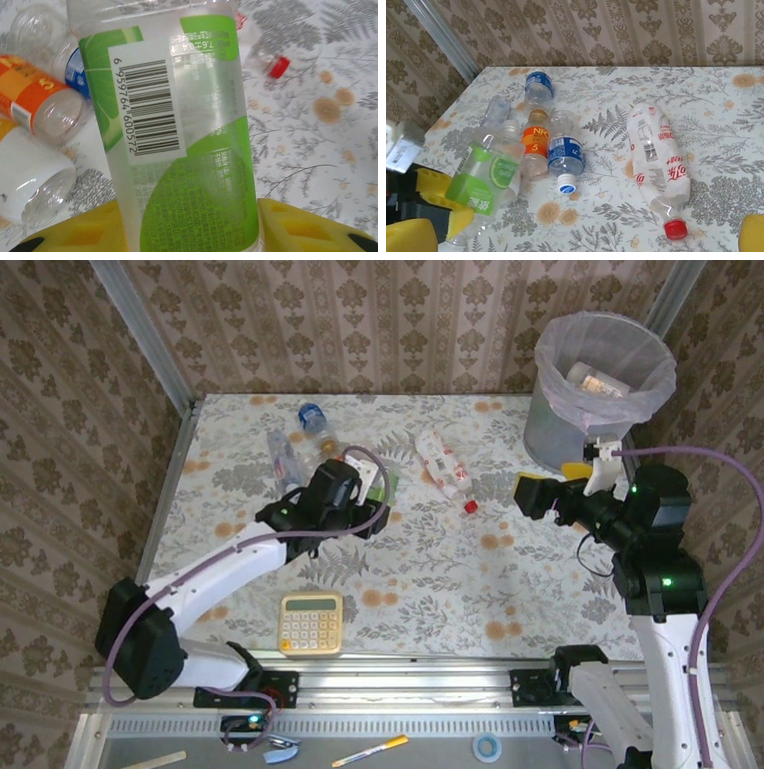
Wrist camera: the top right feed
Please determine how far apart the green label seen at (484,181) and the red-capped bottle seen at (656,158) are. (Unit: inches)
10.9 in
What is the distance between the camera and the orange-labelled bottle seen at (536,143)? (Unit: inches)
22.7 in
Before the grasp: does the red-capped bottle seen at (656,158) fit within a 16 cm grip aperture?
yes
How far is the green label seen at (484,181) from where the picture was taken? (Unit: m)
0.348 m
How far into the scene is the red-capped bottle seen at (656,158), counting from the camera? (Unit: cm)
49.8 cm
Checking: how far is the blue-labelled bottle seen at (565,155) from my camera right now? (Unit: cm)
52.8 cm
